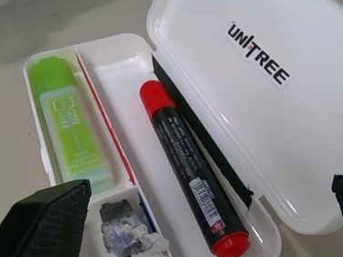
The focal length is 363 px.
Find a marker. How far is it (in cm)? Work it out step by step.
Pixel: (188, 165)
Edge pixels: (177, 177), (207, 162)
Size in the image = √((207 − 177)² + (177 − 162)²) = 34 px
Actual size ≈ 1.8 cm
Depth = focal length × actual size / size in the image = 363 × 1.8 / 34 = 19.2 cm
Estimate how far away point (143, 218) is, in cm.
18.9
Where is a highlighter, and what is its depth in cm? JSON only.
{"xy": [75, 123], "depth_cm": 21.6}
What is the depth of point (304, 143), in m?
0.165
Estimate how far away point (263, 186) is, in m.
0.183
